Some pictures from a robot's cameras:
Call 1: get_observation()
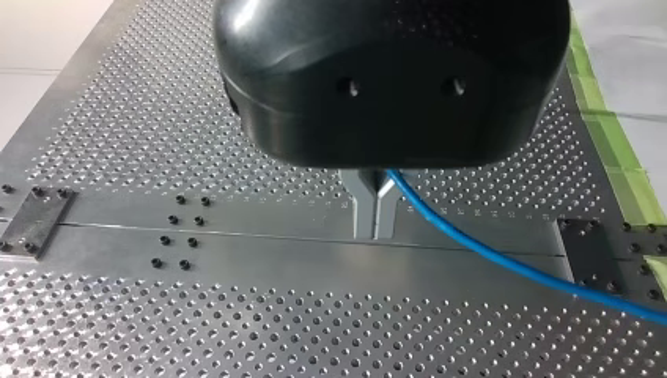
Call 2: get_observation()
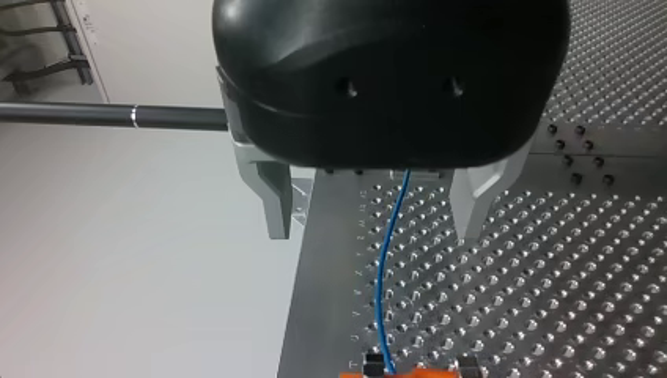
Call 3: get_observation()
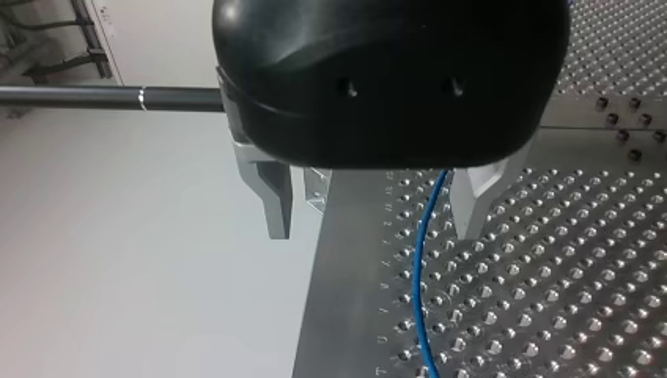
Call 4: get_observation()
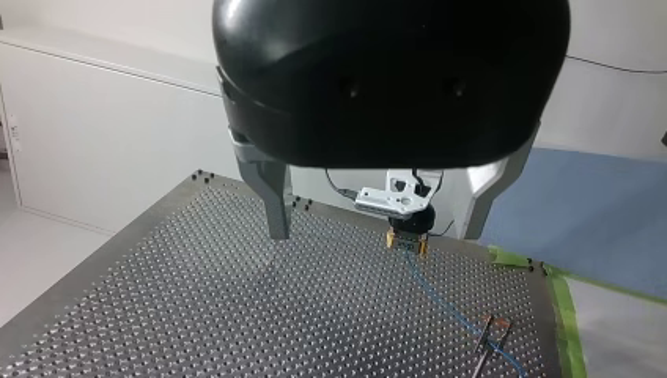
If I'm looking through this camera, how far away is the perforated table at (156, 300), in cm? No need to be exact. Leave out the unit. 74
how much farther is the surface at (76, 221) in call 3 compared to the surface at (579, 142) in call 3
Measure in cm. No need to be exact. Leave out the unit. 97
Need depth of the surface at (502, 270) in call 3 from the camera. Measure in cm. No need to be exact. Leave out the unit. 32
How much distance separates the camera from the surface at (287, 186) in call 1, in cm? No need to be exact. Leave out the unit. 59
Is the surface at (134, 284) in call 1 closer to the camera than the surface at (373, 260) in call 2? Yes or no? No.
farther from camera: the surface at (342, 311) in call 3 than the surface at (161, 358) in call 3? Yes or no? No.
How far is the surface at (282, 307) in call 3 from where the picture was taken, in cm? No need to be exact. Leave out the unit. 112
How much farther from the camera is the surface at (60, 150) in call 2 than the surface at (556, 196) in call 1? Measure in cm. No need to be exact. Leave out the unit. 113
